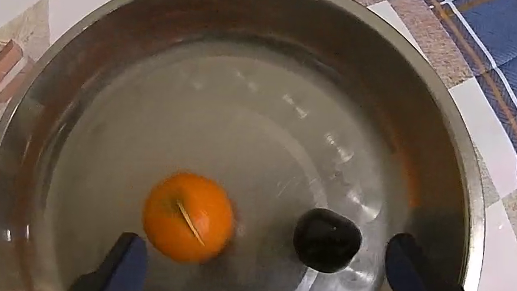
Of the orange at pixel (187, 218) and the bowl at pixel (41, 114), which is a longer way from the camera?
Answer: bowl
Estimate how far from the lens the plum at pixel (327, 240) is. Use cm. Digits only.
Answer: 13.3
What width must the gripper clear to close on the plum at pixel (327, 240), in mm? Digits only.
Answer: 27
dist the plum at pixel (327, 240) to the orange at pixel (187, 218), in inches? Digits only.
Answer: 2.1
